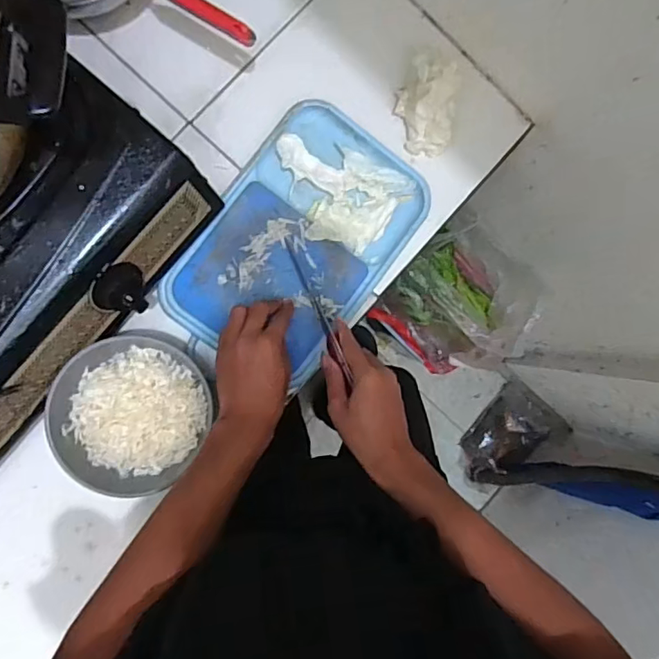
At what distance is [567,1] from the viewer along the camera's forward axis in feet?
1.644

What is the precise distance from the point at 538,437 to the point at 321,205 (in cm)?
112.7

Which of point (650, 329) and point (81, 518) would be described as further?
point (650, 329)

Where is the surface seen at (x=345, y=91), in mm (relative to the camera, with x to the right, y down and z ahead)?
(19, -285, 634)

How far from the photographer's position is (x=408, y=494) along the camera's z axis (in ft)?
1.571

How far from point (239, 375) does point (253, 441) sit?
6.6cm

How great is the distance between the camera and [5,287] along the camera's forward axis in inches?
18.54

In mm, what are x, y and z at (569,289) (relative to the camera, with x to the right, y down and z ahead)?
(466, -77, 1027)

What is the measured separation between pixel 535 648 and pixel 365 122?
554 mm

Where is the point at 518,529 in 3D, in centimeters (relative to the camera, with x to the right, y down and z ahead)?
(47.0, 49.9, 131.7)

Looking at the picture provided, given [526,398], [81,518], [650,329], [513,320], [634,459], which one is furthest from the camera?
[526,398]

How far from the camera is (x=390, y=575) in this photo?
1.369 feet

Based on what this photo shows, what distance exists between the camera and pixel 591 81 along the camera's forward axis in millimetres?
550

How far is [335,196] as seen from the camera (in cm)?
61.8

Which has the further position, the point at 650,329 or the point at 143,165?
the point at 650,329

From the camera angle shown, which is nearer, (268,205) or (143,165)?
(143,165)

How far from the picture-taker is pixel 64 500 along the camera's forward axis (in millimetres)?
582

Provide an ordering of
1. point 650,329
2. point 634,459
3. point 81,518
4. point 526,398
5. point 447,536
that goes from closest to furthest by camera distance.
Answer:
1. point 447,536
2. point 81,518
3. point 650,329
4. point 634,459
5. point 526,398

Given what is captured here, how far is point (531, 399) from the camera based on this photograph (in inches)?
57.05

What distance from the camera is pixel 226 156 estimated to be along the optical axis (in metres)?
0.614

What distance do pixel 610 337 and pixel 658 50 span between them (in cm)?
61.9

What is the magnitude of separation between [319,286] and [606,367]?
26.75 inches

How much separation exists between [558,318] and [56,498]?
92.1 centimetres
